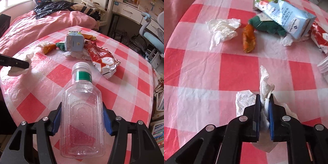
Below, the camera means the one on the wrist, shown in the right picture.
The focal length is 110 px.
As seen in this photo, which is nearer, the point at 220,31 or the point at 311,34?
the point at 220,31

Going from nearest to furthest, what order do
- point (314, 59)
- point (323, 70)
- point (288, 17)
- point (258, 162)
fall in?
point (258, 162) → point (288, 17) → point (323, 70) → point (314, 59)

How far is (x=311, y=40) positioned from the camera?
20.6cm

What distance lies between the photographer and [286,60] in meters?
0.171

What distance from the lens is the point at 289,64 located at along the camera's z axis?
0.560 ft

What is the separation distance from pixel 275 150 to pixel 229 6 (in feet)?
0.859

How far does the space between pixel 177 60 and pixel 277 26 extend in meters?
0.166

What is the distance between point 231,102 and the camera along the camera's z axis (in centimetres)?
13.3

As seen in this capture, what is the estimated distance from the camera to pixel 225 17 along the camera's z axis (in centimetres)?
16.8

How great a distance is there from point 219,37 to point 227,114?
0.319 feet

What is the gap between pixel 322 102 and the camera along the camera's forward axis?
16.4 centimetres

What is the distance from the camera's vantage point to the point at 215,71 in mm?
139

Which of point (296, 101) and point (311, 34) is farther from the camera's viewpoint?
point (311, 34)

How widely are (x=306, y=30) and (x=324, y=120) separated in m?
0.170

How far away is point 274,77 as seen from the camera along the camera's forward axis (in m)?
0.157

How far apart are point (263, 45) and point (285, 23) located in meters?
0.051

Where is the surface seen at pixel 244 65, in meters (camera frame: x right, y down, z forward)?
(-0.003, -0.023, 0.151)

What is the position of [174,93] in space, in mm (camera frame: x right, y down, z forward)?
(-93, 17, 118)

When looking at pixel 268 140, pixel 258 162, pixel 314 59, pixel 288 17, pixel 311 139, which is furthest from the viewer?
pixel 314 59

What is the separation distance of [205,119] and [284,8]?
19.8 centimetres

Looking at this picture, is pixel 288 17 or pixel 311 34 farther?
pixel 311 34

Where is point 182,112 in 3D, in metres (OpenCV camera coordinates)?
(-0.080, 0.039, 0.114)

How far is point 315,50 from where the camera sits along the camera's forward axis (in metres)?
0.199
